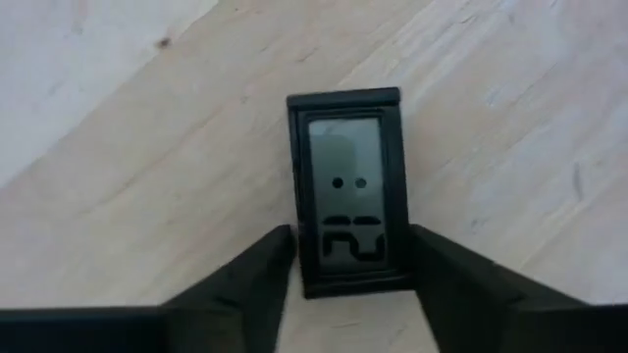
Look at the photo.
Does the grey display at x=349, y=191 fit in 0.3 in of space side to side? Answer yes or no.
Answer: no
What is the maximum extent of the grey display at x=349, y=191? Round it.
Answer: 2 in end to end.
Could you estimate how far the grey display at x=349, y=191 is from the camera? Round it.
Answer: That's 4 in.
